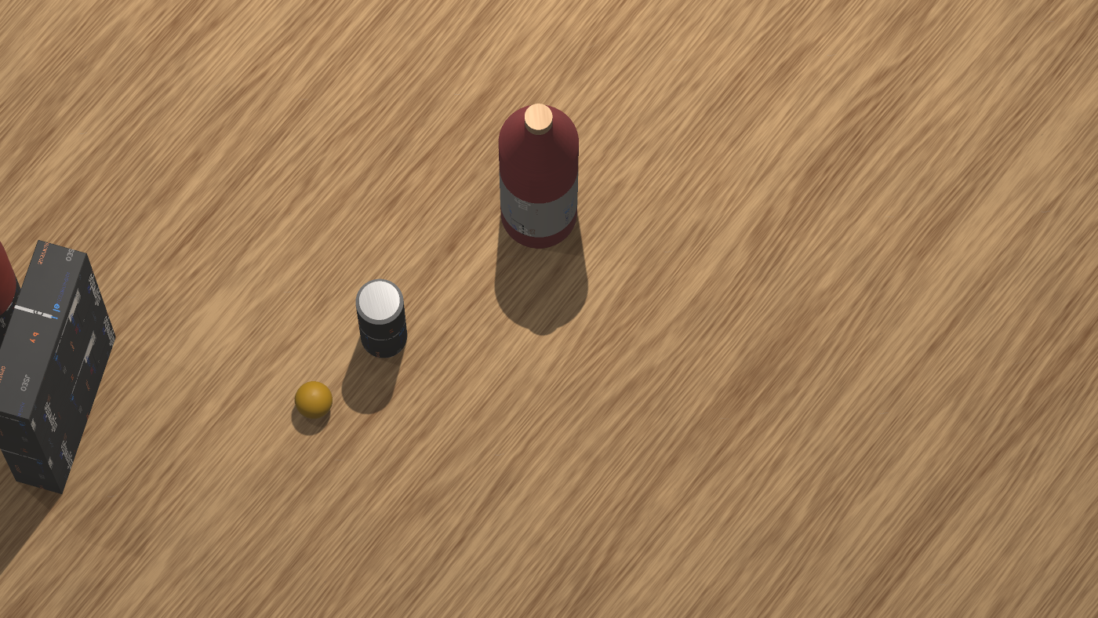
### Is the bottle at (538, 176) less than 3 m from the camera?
No.

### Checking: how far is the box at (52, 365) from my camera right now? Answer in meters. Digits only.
4.16

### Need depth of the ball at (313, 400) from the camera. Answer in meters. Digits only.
4.39

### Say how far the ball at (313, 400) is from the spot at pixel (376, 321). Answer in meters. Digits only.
0.13

